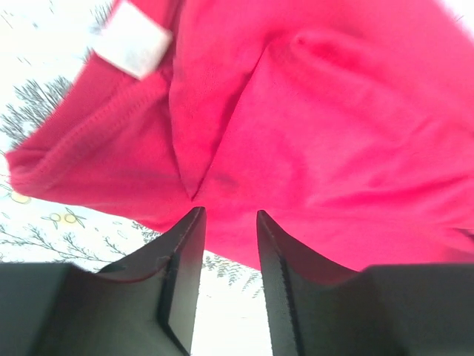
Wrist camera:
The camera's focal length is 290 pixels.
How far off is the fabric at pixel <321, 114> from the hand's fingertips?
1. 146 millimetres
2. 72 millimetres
2. 72 millimetres
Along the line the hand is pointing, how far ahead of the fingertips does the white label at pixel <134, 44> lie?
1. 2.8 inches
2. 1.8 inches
2. 1.8 inches
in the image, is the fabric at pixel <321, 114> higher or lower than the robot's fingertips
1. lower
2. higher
2. higher
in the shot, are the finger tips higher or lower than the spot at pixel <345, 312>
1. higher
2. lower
1. higher
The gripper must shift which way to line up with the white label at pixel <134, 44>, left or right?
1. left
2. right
1. left
